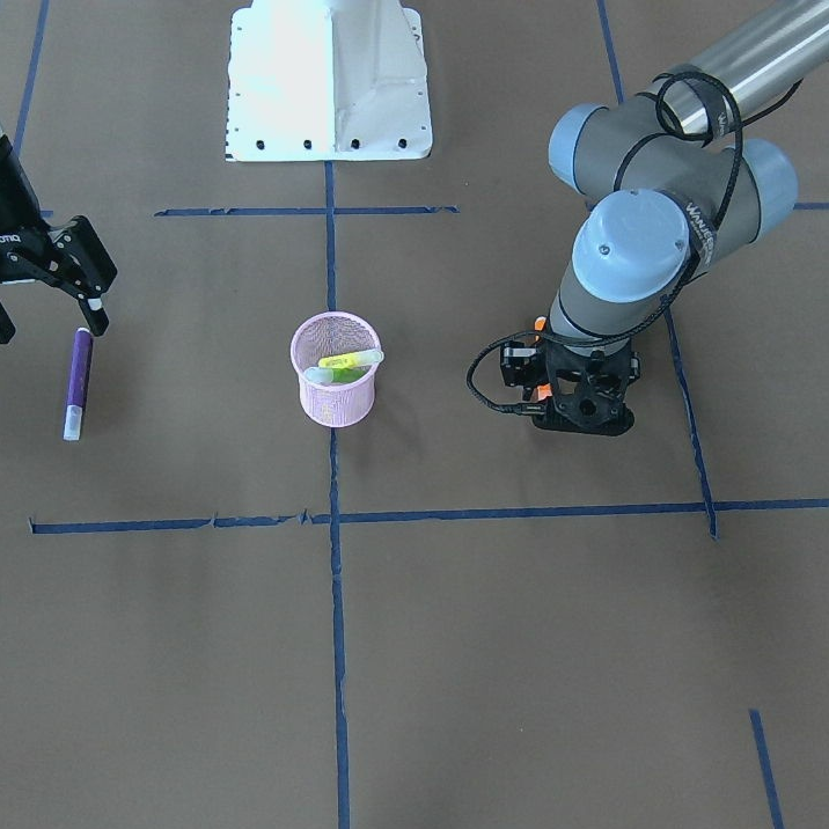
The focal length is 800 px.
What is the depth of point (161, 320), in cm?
92.3
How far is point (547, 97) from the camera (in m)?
1.086
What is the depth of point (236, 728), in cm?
74.8
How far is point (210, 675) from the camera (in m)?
0.766
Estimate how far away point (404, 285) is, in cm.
95.9
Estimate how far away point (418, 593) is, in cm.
80.9
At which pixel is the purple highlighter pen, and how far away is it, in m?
(80, 368), 0.881 m
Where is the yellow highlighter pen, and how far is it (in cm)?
(345, 361), 83.6 cm
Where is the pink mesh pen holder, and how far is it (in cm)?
(321, 336), 85.7 cm
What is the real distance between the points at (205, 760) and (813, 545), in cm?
65.3
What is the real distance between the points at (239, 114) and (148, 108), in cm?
12.5
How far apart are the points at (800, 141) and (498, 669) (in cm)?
81.4
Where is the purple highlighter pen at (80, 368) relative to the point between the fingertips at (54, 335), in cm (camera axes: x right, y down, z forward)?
-4.2, 1.9, 16.6
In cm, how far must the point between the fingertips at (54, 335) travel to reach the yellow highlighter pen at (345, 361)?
28.1
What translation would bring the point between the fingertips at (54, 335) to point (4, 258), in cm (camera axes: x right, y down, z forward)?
-1.4, -5.5, -6.5
